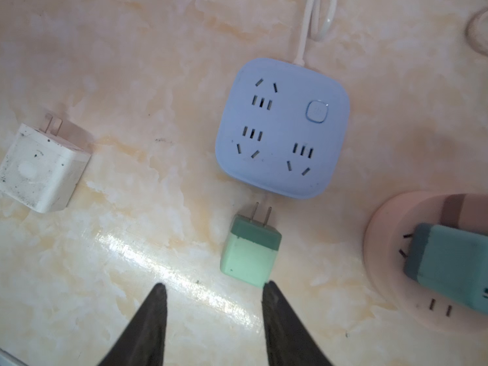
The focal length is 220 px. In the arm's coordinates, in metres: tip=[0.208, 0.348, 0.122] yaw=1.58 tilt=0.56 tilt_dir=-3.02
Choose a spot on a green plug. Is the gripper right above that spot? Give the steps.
Green plug: at (252, 244)
Going straight down, the gripper lands at: (219, 240)
Offset right in the image ≈ 0.028 m
Offset up in the image ≈ 0.003 m
Image right, in the arm's axes = (cos(yaw), sin(yaw)) = (cos(1.58), sin(1.58)) = (-0.009, 1.000)
Image up, in the arm's axes = (-sin(yaw), cos(yaw)) = (-1.000, -0.009)
Move = offset right · image right + offset up · image up = 0.028 · (-0.009, 1.000) + 0.003 · (-1.000, -0.009) = (-0.003, 0.028) m
New position = tip + move = (0.208, 0.348) + (-0.003, 0.028) = (0.205, 0.376) m
Length of the move = √((-0.003)² + 0.028²) = 0.028 m
Lined up (within 0.02 m)? 0.028 ≥ 0.02, so no
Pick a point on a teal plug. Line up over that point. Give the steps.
Teal plug: at (468, 265)
Going straight down, the gripper lands at: (219, 240)
Offset right in the image ≈ 0.150 m
Offset up in the image ≈ 0.001 m
Image right, in the arm's axes = (cos(yaw), sin(yaw)) = (cos(1.58), sin(1.58)) = (-0.009, 1.000)
Image up, in the arm's axes = (-sin(yaw), cos(yaw)) = (-1.000, -0.009)
Move = offset right · image right + offset up · image up = 0.150 · (-0.009, 1.000) + 0.001 · (-1.000, -0.009) = (-0.002, 0.150) m
New position = tip + move = (0.208, 0.348) + (-0.002, 0.150) = (0.206, 0.498) m
Length of the move = √((-0.002)² + 0.150²) = 0.150 m
Lined up to begin with (within 0.02 m)? 0.150 ≥ 0.02, so no
